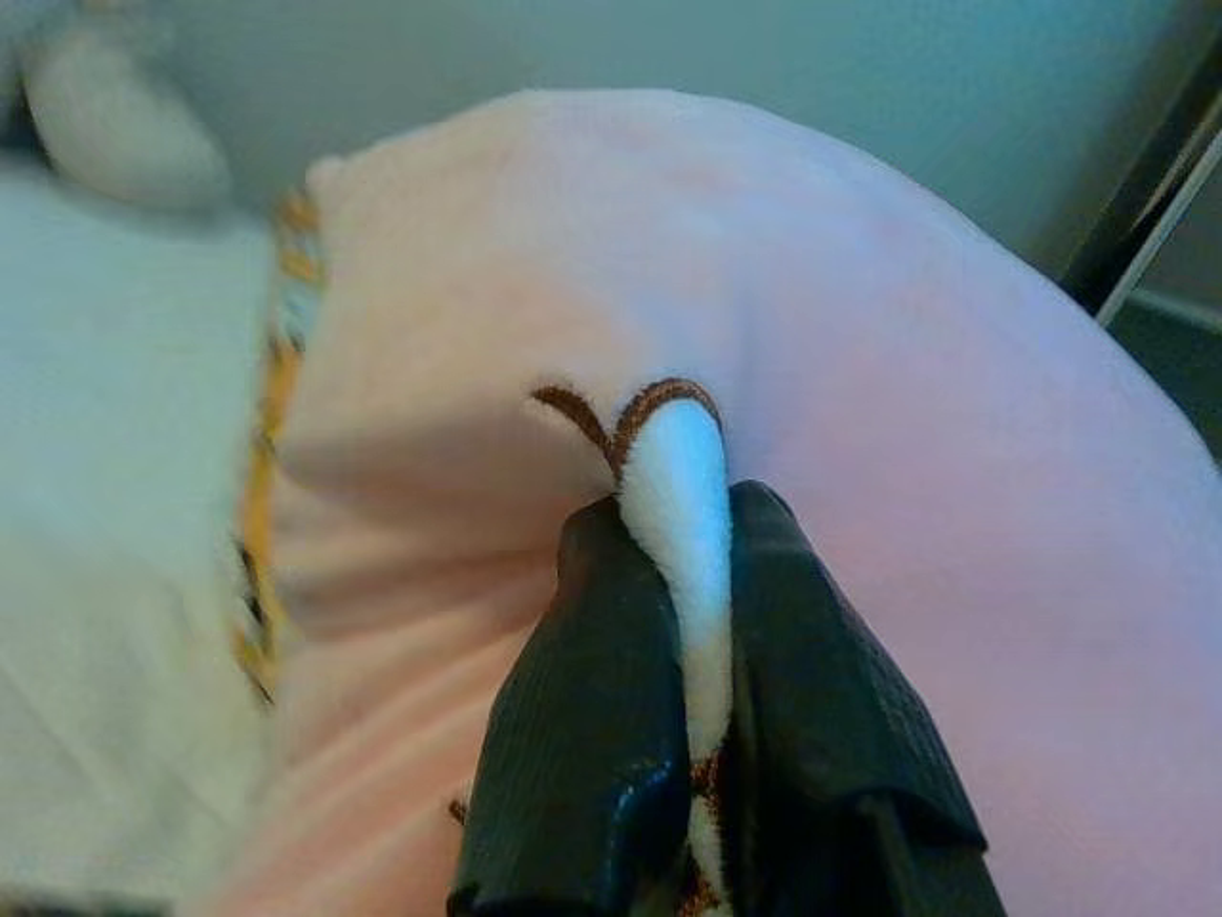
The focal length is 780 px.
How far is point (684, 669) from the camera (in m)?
0.06
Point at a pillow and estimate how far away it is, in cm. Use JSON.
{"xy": [121, 132], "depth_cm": 86.4}
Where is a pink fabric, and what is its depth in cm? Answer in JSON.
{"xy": [999, 488], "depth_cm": 12.8}
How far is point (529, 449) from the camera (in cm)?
9.2
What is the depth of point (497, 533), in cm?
11.3
